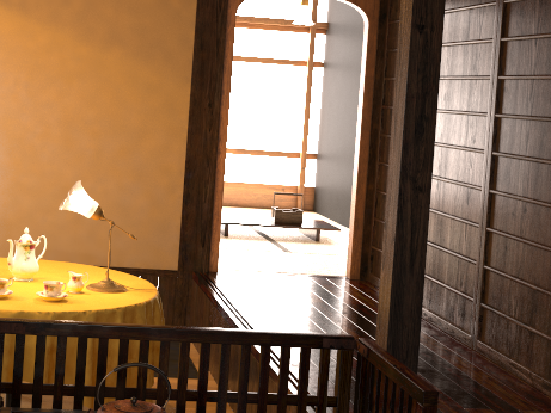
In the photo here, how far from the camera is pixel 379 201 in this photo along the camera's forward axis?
737cm

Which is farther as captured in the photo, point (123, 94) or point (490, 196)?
point (123, 94)

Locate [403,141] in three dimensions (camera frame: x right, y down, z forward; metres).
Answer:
(0.39, -0.20, 3.35)

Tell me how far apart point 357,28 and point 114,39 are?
4050mm

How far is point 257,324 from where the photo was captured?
5767 mm

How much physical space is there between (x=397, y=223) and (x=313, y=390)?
1.41 metres

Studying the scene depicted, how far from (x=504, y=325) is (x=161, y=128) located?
274 centimetres

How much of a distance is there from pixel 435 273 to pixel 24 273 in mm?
2439

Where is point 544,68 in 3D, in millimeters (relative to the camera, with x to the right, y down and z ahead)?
(1232, -644, 5046)

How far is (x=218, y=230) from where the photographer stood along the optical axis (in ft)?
23.8

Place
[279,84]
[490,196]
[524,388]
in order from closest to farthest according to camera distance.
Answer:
[524,388], [490,196], [279,84]

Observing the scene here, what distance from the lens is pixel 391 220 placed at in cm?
342

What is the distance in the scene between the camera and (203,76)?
23.3 ft

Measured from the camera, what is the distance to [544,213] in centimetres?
501

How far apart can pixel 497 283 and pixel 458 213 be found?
61 centimetres

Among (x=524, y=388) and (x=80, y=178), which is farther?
(x=80, y=178)

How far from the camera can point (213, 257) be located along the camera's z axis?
7253 millimetres

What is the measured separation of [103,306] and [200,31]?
293 centimetres

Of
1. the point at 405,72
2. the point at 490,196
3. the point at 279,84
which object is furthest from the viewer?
the point at 279,84

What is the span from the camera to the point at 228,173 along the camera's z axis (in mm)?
15766

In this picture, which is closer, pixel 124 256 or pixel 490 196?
pixel 490 196

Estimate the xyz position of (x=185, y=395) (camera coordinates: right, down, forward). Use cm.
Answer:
(-27, 57, 326)

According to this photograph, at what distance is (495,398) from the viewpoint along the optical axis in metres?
4.77
